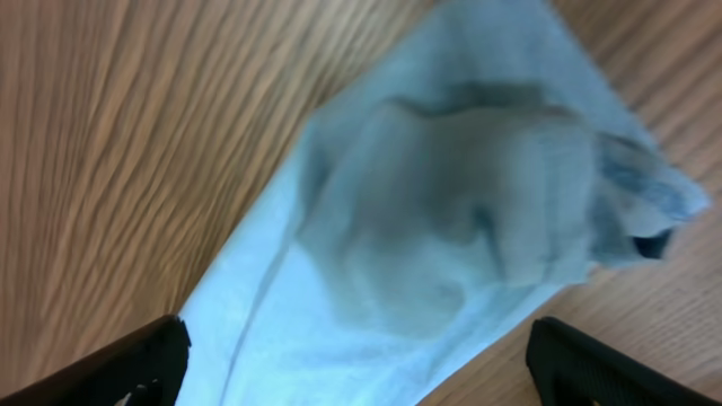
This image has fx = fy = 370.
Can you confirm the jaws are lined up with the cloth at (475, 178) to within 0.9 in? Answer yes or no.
no
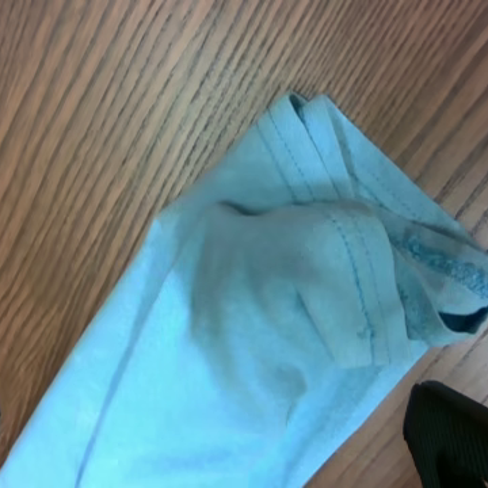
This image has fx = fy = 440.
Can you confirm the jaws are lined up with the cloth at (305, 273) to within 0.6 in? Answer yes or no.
no
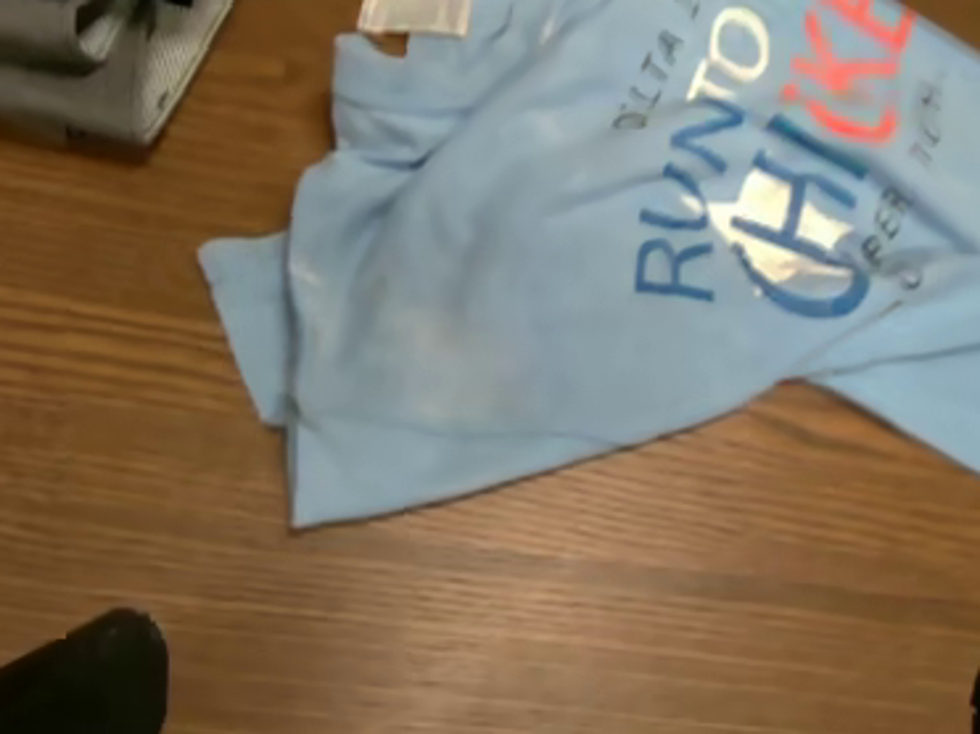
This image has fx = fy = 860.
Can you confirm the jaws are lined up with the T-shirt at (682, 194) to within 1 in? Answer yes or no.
no
